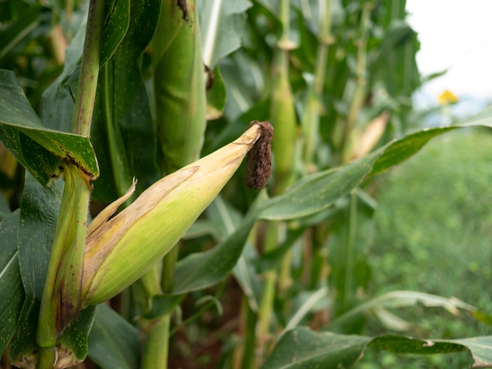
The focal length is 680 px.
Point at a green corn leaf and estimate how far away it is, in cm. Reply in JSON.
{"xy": [37, 272], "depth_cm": 68.8}
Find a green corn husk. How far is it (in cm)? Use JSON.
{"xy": [154, 221], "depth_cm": 64.8}
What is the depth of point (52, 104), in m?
0.776
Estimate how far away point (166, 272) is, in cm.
86.2
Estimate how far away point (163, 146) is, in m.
0.804
